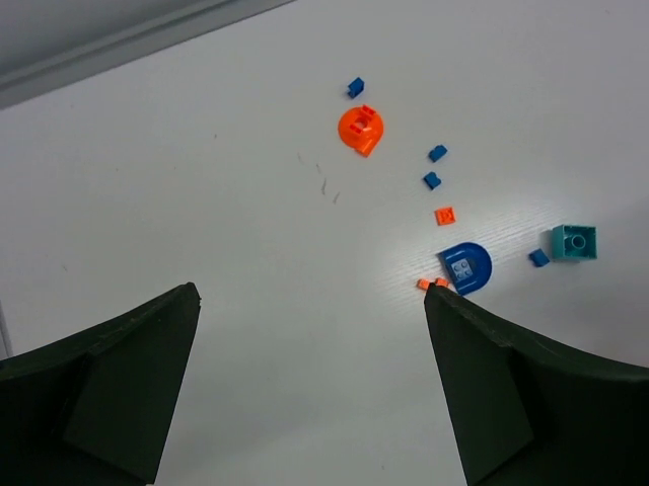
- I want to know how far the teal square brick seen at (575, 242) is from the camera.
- About 0.383 m.
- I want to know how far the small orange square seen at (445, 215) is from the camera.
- About 0.398 m.
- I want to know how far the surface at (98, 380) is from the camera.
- About 0.085 m.
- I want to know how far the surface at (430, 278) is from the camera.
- About 0.390 m.
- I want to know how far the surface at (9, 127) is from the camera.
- About 0.432 m.
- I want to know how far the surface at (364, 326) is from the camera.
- About 0.385 m.
